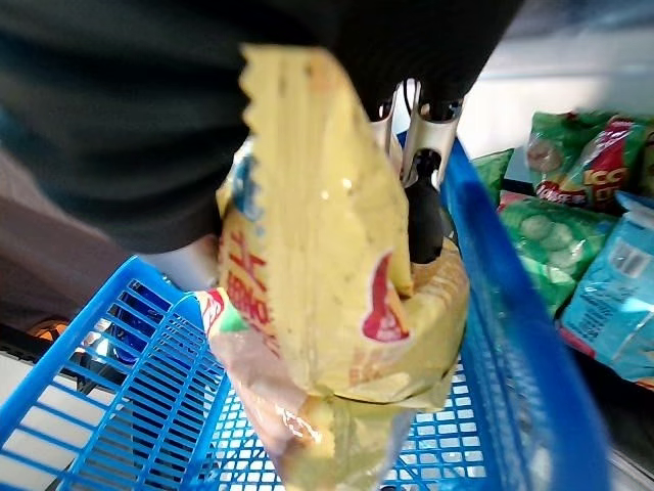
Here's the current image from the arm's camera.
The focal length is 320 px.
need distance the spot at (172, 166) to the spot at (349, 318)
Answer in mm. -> 60
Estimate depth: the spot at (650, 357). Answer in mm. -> 364
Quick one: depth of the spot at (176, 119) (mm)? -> 53
